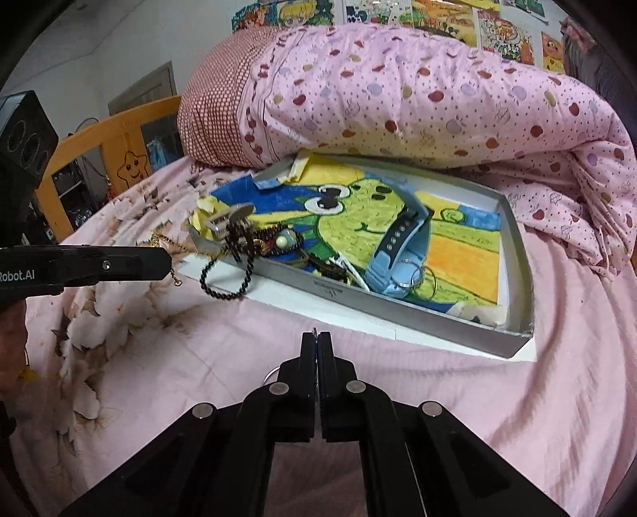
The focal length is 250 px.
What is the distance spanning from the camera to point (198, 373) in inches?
6.22

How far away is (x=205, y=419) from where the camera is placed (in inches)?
2.38

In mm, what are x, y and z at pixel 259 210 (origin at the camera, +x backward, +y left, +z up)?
(-320, 74, 91)

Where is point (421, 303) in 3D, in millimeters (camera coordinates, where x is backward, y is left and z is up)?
(-189, -89, -22)

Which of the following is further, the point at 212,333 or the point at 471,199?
the point at 471,199

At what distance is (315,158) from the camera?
36.7cm

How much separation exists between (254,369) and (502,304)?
8.64 inches

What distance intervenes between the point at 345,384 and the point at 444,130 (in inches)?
11.74

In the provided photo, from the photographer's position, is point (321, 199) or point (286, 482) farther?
point (321, 199)

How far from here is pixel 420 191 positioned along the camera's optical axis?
1.057 feet

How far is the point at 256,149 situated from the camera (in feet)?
1.200

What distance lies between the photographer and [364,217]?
287 mm

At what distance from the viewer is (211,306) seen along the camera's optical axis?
0.677 ft

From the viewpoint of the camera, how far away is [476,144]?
0.715ft

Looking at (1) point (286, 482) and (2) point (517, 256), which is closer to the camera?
(1) point (286, 482)

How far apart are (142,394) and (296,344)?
13.3 cm

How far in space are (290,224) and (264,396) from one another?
0.241 m

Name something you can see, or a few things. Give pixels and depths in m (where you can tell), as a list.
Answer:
- rubbery strap [398, 254]: 0.174 m
- thin wire ring [315, 331]
